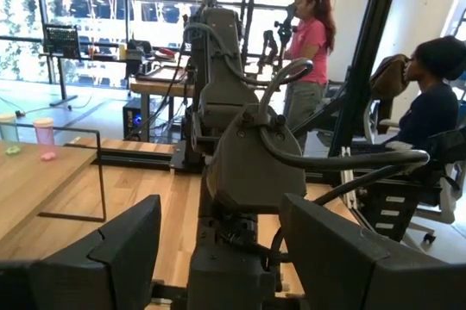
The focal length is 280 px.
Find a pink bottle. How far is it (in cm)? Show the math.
Location: (42, 124)
Edges: (42, 118), (46, 160)
Span in the image = sqrt((46 - 42)^2 + (160 - 118)^2) = 42 px
Physical span: about 6.5 cm
Depth = focal length * physical span / span in the image = 280 * 6.5 / 42 = 43.3 cm
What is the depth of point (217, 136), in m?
0.26
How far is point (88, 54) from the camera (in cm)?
396.4
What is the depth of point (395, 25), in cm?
343.8
